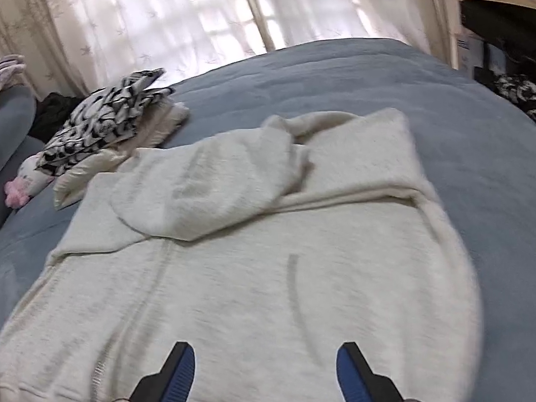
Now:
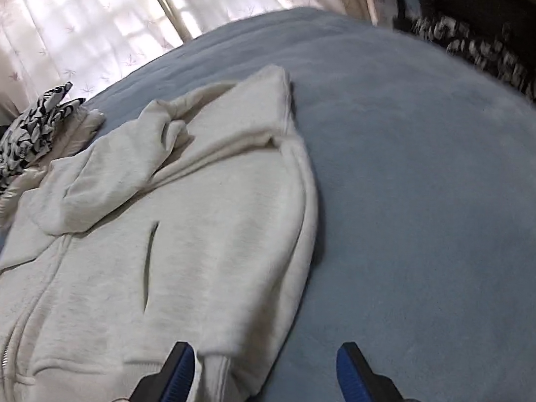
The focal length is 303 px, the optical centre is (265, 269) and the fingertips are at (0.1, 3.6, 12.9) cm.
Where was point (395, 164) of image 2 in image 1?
[521, 250]
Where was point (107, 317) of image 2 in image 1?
[254, 358]
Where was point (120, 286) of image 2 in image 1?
[267, 325]
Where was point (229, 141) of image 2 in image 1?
[370, 186]
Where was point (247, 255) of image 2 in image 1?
[429, 327]
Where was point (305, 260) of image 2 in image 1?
[482, 340]
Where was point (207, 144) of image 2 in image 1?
[343, 183]
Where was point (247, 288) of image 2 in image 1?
[445, 363]
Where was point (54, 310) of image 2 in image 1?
[167, 330]
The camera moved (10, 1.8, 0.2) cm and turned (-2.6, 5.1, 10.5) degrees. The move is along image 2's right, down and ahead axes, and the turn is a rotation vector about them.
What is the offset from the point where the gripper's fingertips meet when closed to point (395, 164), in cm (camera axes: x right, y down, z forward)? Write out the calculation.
Same point in image 1: (521, 250)
Lens distortion: too large to triangulate
Depth ≈ 21.3 cm
Right of the camera ≈ 10.3 cm
Down from the camera ≈ -8.3 cm
Offset = (right, down, depth) − fingertips = (10.3, -8.3, 21.3) − (0.1, 3.6, 12.9) = (10.2, -11.9, 8.4) cm
If I closed now, would that point be between the fingertips? no
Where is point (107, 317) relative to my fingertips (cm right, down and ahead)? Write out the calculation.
Same point in image 1: (254, 358)
Lens distortion: too large to triangulate
Depth ≈ 19.8 cm
Right of the camera ≈ -11.5 cm
Down from the camera ≈ 3.5 cm
Offset = (right, down, depth) − fingertips = (-11.5, 3.5, 19.8) − (0.1, 3.6, 12.9) = (-11.6, -0.1, 6.9) cm
If I closed now, would that point be between the fingertips? no
